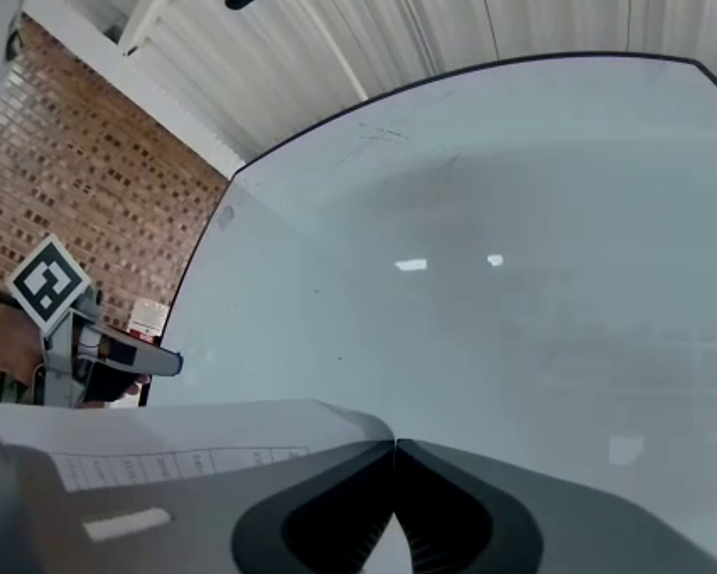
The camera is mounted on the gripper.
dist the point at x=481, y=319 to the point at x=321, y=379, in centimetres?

16.5

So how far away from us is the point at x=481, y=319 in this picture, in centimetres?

18.2

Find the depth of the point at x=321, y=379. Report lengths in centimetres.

24.9

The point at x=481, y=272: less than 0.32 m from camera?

Yes

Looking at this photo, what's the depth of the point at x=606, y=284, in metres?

0.135

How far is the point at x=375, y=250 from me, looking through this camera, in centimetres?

28.1

